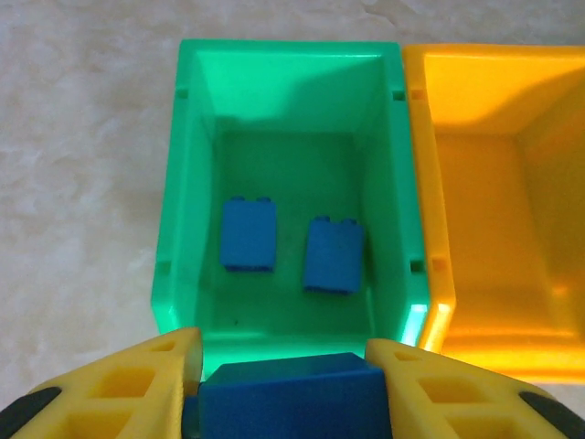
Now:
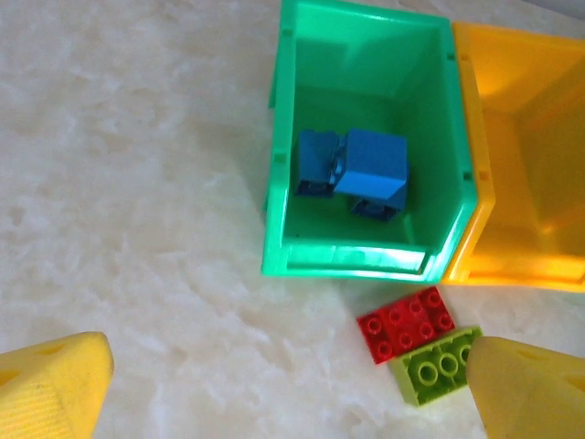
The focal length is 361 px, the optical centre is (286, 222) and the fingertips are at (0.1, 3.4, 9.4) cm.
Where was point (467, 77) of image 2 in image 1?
[420, 122]
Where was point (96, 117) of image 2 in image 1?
[13, 197]
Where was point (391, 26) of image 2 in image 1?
[321, 62]
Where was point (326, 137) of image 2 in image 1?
[259, 208]
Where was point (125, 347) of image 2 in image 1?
out of view
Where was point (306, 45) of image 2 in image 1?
[221, 95]
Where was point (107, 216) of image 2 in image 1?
[22, 313]
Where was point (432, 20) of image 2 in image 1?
[375, 47]
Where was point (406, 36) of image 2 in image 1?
[344, 70]
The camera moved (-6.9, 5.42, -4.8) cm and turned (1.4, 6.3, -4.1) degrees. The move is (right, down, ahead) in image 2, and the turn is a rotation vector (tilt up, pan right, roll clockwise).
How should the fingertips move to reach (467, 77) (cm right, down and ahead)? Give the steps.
Match in image 1: (420, 122)
Lens distortion: small
With the camera's turn undone = (420, 122) rotated by (-1.4, -6.3, 4.1) degrees = (382, 143)
Disparity in x = 382 − 467 = -85 px
Pixels from centre = 382 − 286 = 96 px
Depth = (focal length × move right − pixels from centre × move ahead) / disparity = (361 × (-6.9) − 96 × (-4.8)) / (-85) = (-2490.9 − (-460.8)) / (-85) = -2030.1 / (-85) = 23.9 cm
Right of the camera ≈ 12.2 cm
Down from the camera ≈ -9.7 cm
Offset = (right, down, depth) − fingertips = (12.2, -9.7, 23.9) − (0.1, 3.4, 9.4) = (12.1, -13.1, 14.5) cm
Would the fingertips close on that exact spot? no
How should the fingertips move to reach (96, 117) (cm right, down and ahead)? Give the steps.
Match in image 1: (13, 197)
Lens distortion: small
With the camera's turn undone = (13, 197) rotated by (-1.4, -6.3, 4.1) degrees = (-52, 181)
Disparity in x = -52 − 96 = -148 px
Pixels from centre = -52 − 286 = -338 px
Depth = (focal length × move right − pixels from centre × move ahead) / disparity = (361 × (-6.9) − (-338) × (-4.8)) / (-148) = (-2490.9 − 1622.4) / (-148) = -4113.3 / (-148) = 27.8 cm
Right of the camera ≈ -14.8 cm
Down from the camera ≈ -8.2 cm
Offset = (right, down, depth) − fingertips = (-14.8, -8.2, 27.8) − (0.1, 3.4, 9.4) = (-14.9, -11.6, 18.4) cm
Would the fingertips close on that exact spot? no
